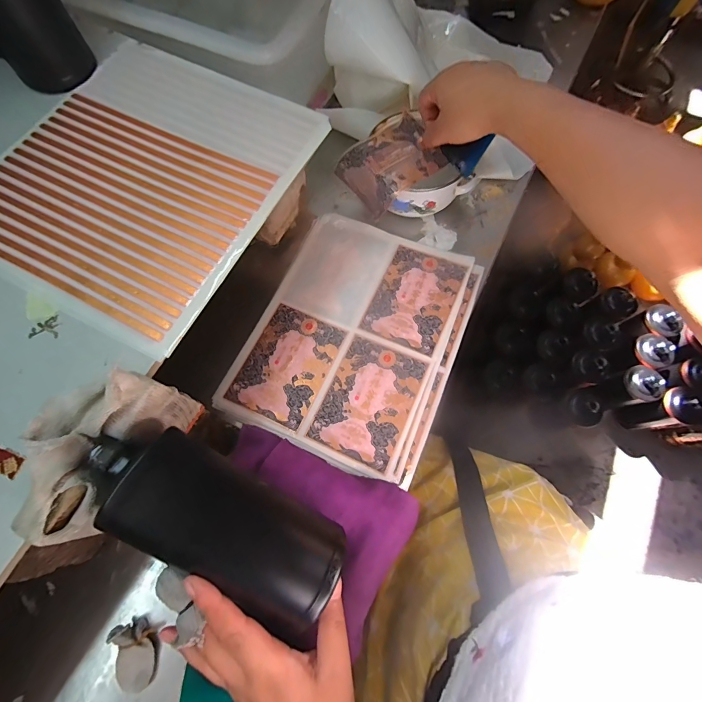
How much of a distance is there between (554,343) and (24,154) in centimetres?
91.0

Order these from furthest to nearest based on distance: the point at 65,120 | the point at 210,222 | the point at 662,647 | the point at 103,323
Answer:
the point at 65,120, the point at 210,222, the point at 103,323, the point at 662,647

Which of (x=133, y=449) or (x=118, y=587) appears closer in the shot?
(x=133, y=449)

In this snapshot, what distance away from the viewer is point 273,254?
481 millimetres

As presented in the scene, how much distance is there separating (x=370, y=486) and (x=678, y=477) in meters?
0.944

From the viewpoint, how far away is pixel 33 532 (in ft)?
0.731

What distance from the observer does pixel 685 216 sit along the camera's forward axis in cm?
24.2

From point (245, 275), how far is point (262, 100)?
197 millimetres

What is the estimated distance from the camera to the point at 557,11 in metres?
0.616

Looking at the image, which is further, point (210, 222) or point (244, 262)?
point (244, 262)

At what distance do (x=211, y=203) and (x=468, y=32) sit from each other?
57.9cm

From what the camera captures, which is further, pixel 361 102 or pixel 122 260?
pixel 361 102

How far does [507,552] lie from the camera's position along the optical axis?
0.362 metres

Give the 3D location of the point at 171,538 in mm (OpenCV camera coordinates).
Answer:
(-125, 131, 243)

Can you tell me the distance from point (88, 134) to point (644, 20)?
1.628 m

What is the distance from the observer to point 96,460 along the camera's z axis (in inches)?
9.79

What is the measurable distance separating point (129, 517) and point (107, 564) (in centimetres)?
16.5

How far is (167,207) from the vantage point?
1.094 ft

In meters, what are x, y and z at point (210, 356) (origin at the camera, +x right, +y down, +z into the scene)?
(-0.168, 0.006, 0.417)

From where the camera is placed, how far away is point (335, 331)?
43.1cm

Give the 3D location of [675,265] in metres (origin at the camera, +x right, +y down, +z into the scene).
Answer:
(0.240, -0.063, 0.257)

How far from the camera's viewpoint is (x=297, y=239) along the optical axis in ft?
1.607

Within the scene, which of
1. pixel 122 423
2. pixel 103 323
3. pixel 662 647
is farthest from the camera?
pixel 103 323
